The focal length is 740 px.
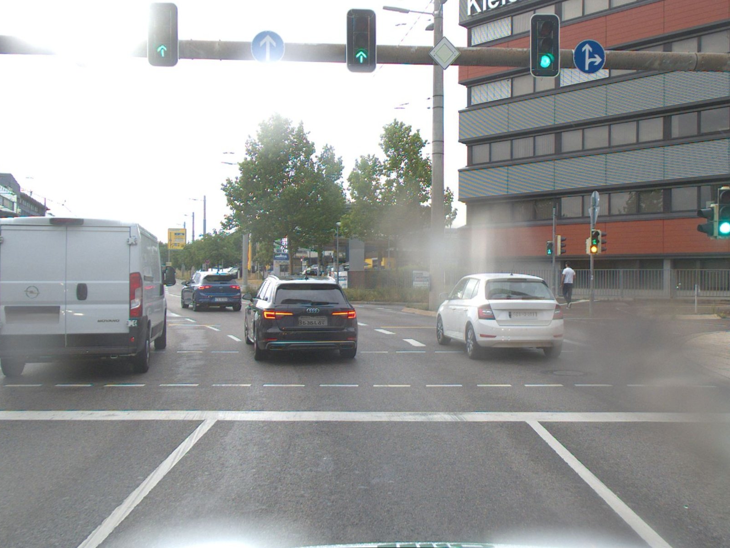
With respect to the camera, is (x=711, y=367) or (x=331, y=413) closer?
(x=331, y=413)

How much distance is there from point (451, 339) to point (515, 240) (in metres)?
34.8

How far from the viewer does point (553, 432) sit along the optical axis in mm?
6964

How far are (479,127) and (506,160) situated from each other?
3.10m

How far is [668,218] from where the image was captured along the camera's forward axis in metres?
41.0

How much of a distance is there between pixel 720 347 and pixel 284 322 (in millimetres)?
8693

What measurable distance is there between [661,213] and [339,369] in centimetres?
3467

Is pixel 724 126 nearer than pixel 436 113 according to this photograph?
No

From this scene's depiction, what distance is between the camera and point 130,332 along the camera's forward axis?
1017 cm

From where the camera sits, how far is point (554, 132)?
154 ft

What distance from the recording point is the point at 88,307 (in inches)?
399

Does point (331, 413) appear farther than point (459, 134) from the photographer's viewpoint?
No

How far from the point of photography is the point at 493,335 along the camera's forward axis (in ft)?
39.8

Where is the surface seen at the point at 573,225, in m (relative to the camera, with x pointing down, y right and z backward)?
(-2.87, 12.93, -45.26)

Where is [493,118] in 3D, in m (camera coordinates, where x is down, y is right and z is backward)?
(-10.09, 8.80, -49.93)

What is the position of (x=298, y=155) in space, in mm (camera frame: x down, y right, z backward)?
(-6804, -4033, -44827)

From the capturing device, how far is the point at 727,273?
3974cm

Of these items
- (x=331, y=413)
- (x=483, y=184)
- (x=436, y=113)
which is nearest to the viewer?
(x=331, y=413)

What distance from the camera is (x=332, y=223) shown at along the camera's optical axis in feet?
145

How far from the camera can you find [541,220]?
47450mm

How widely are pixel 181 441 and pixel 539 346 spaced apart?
719 cm

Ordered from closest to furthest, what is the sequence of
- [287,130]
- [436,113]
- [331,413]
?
1. [331,413]
2. [436,113]
3. [287,130]

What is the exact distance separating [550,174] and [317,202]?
591 inches
